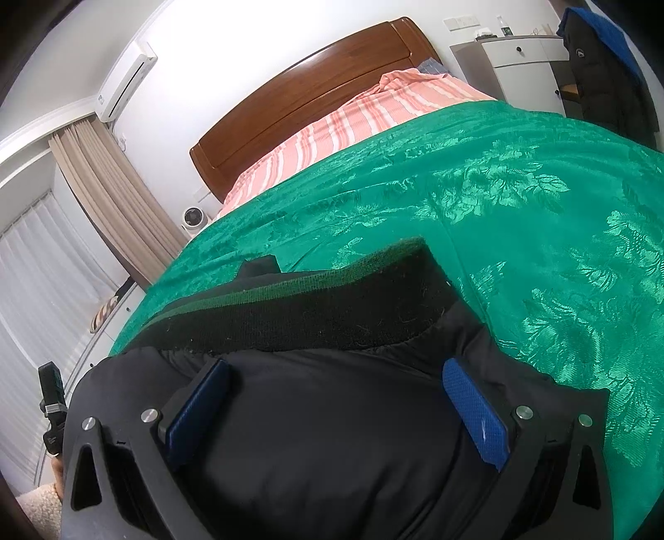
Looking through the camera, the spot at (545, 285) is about 0.1 m away.
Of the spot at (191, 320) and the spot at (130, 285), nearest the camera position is the spot at (191, 320).
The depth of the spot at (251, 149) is 1.5 m.
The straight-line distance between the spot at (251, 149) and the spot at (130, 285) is 1.6 m.
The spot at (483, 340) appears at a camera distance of 0.1 m.
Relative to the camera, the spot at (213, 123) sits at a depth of 1.5 m.
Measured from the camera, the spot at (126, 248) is 1.6 m away.
